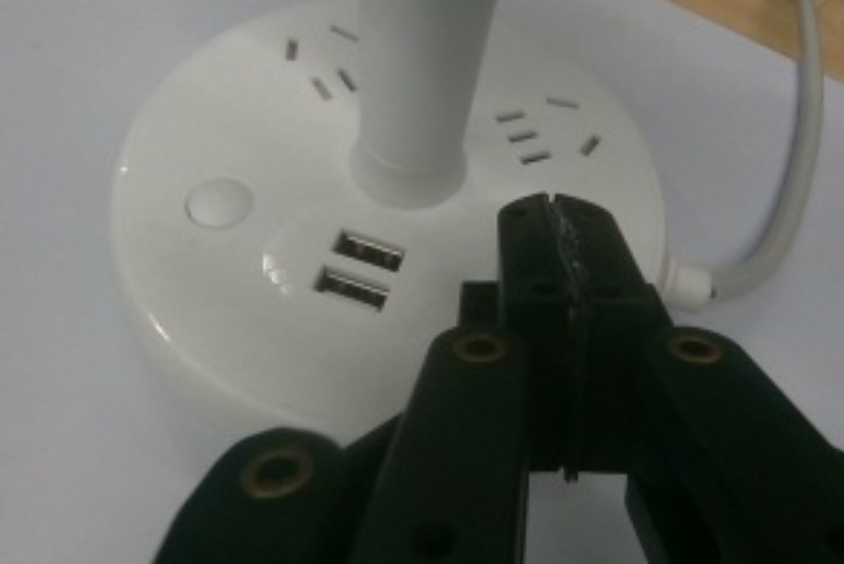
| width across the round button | 1.2 cm |
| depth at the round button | 12.1 cm |
